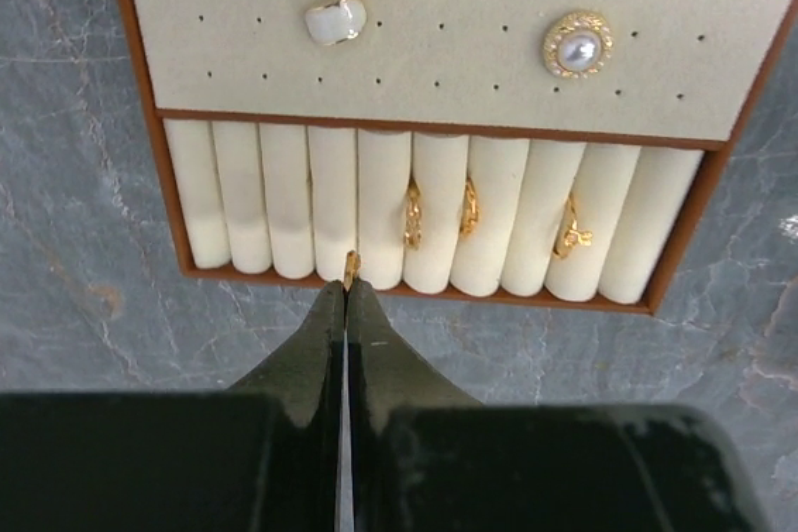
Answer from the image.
<question>What's the distance to the round gold stud at (577, 41) from the camera position?
A: 11.7 inches
B: 4.9 inches
C: 7.6 inches</question>
<answer>B</answer>
<question>Give your best guess for how wide the round gold stud at (577, 41) is.
A: 1.3 inches
B: 0.6 inches</question>
<answer>B</answer>
